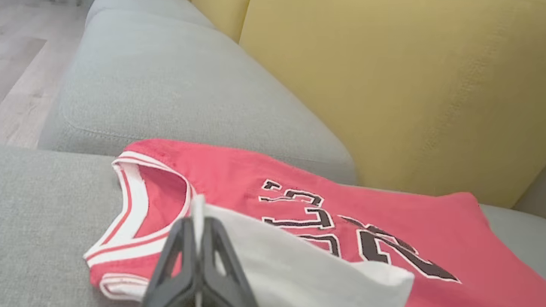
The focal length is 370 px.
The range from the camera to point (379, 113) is 77.4 cm.
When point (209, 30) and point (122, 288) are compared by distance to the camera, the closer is point (122, 288).
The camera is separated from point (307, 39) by 107.5 cm.
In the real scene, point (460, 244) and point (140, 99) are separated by 48.9 cm, point to point.
